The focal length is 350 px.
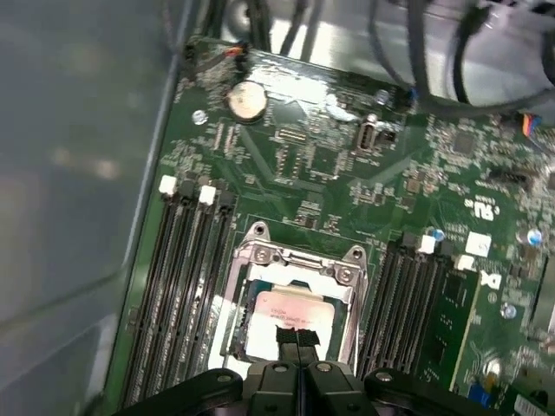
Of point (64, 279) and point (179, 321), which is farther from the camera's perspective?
point (179, 321)

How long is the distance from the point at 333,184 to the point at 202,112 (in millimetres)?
82

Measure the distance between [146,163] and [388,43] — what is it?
15.6cm

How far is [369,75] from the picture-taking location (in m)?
0.20

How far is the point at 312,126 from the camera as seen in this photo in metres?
0.19

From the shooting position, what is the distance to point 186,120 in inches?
7.45

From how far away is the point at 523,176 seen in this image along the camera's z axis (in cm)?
18.5

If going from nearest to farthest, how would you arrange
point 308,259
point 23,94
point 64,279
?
point 23,94
point 64,279
point 308,259

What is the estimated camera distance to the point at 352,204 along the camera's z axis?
0.19 m

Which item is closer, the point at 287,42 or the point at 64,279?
the point at 64,279

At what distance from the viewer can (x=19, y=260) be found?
101mm

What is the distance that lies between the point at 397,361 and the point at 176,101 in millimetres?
191

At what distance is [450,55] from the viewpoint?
204mm

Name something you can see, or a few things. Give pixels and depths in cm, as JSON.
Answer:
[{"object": "cpu", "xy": [277, 313], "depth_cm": 18.5}]

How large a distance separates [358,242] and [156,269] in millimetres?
113

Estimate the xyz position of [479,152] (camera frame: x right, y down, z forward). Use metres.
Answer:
(0.115, -0.034, 0.193)

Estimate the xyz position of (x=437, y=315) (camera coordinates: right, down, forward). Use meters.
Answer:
(0.088, 0.056, 0.185)

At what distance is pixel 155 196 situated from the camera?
18.7cm
